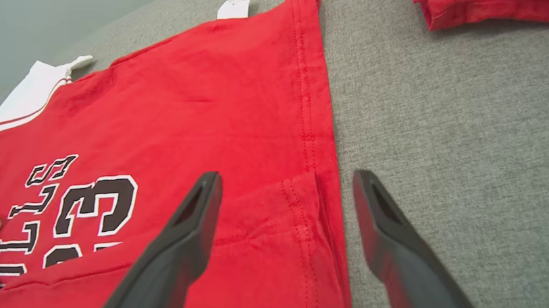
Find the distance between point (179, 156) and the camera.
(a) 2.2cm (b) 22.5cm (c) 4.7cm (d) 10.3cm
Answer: b
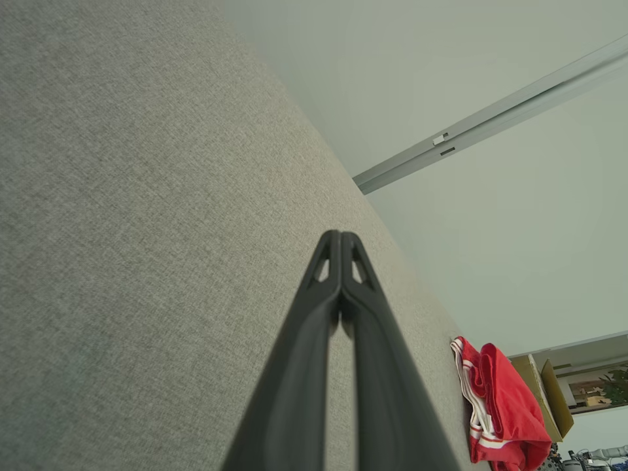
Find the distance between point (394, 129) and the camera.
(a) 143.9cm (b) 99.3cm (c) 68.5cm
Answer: c
